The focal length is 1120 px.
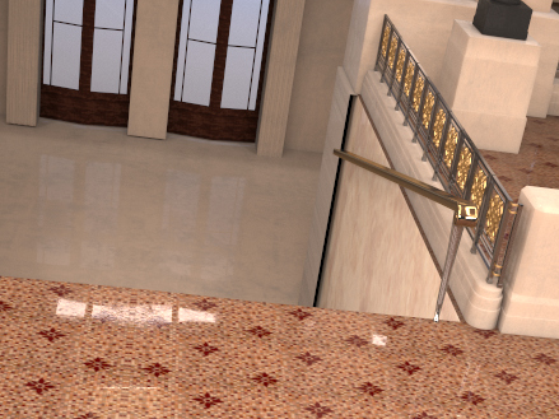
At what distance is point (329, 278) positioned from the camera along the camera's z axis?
1181 cm

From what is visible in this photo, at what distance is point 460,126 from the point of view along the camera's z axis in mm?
7930

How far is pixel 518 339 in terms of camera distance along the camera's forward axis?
22.1 feet

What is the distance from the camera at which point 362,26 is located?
37.5ft

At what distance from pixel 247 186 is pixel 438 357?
11.1 m

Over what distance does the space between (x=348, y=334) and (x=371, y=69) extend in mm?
5314

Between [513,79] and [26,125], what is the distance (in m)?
10.3

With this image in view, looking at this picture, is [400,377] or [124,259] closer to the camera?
[400,377]

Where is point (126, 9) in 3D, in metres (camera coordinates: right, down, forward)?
(-2.37, -3.05, 18.22)

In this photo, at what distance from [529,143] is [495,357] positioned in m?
4.62

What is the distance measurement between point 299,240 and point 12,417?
34.7 ft

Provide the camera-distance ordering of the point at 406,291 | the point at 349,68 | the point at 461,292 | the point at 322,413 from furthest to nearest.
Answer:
the point at 349,68
the point at 406,291
the point at 461,292
the point at 322,413

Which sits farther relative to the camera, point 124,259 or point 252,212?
point 252,212

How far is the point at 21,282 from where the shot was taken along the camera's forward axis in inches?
256

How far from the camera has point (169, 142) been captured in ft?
61.3

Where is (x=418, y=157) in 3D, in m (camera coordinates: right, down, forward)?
(1.09, -0.40, 8.95)

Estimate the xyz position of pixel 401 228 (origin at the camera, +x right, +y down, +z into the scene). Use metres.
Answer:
(0.95, 0.15, 8.75)

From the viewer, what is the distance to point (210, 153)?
18447mm

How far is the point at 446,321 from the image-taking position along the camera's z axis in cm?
683

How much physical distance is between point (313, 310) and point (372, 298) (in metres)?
2.87

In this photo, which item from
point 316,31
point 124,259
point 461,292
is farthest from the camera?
point 316,31

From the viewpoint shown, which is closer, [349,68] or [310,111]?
[349,68]

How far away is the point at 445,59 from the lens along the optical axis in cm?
1066
